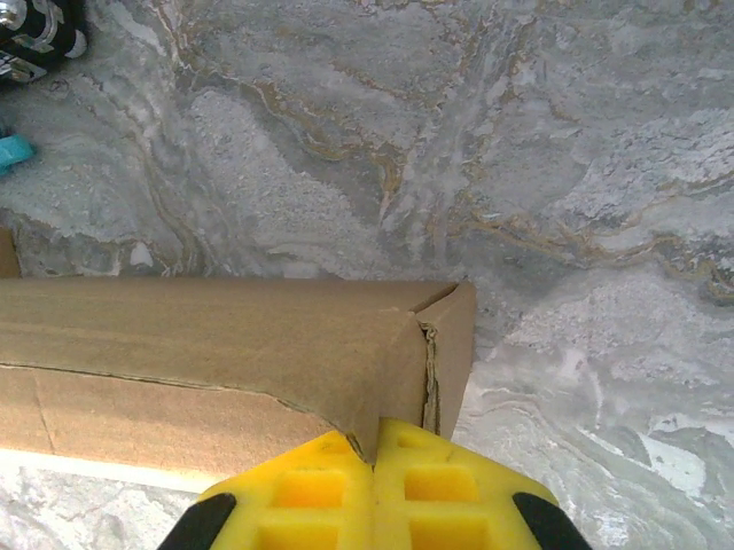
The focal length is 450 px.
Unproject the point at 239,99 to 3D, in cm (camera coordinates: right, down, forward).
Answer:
(-8.9, -12.2, 30.7)

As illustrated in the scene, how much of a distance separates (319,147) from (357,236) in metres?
0.064

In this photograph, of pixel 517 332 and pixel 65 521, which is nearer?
pixel 517 332

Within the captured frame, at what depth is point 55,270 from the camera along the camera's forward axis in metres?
0.363

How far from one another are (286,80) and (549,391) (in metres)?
0.253

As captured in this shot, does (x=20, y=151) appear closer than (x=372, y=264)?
No

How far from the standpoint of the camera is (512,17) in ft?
0.824

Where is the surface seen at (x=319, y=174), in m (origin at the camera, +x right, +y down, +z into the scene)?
(-0.032, -0.065, 0.289)

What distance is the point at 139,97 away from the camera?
33.5 cm

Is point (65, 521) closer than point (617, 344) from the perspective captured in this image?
No

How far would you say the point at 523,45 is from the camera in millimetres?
249

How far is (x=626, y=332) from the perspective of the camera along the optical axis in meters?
0.235

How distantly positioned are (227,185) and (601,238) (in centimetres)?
23.8

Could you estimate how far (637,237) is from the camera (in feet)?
0.763

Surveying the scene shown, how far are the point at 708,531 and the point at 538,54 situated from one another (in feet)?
0.867

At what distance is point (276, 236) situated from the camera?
0.299m

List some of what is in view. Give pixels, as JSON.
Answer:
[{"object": "paper box", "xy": [207, 332]}]

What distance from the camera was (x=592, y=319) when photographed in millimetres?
240
